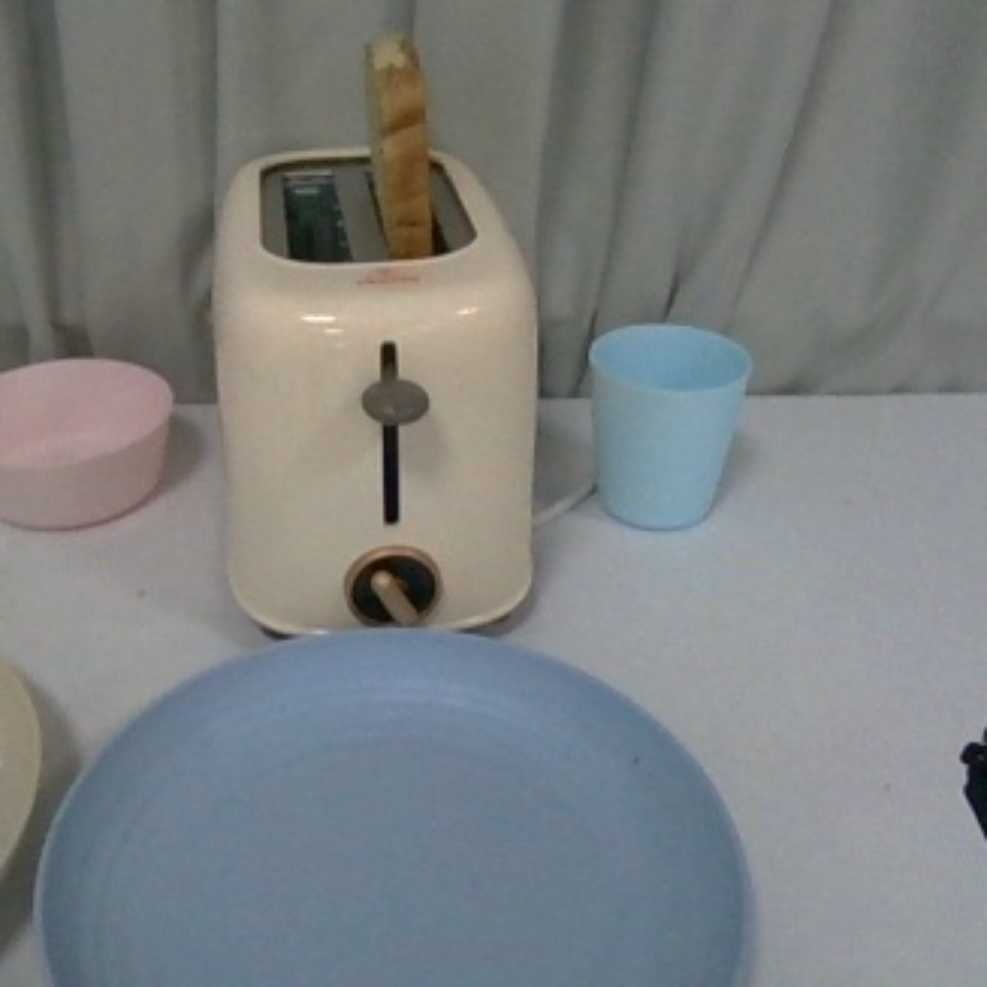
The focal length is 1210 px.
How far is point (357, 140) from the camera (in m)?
0.61
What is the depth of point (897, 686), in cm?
49.0
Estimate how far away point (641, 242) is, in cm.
63.6
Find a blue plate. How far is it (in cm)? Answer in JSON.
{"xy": [393, 910], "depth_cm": 39.2}
